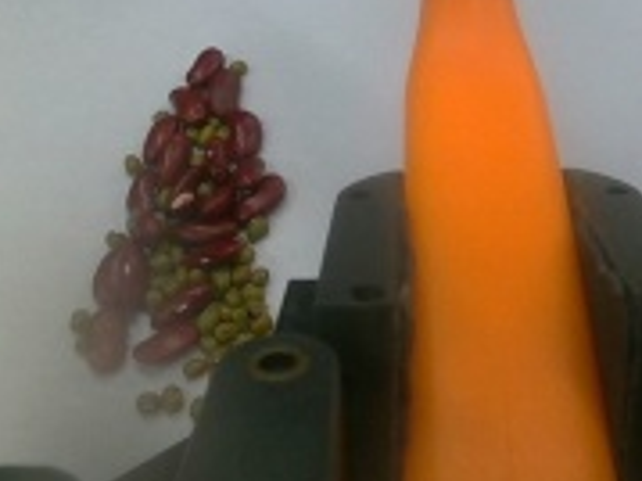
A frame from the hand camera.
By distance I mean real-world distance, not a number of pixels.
From the spot at (x=471, y=425) to the spot at (x=468, y=5) it is 6cm.
In camera coordinates, the spot at (x=12, y=202) has a depth of 20cm.
In this image, the depth of the spot at (x=460, y=59) is roughly 10cm.
From the camera's viewpoint, the closer of the spot at (x=471, y=425) and the spot at (x=109, y=324) is the spot at (x=471, y=425).
The camera sees the spot at (x=507, y=235) at a depth of 9cm.
Of the spot at (x=195, y=170) and the spot at (x=468, y=5), the camera is closer to the spot at (x=468, y=5).
Between the spot at (x=12, y=202) and the spot at (x=460, y=59), the distance is 14cm.
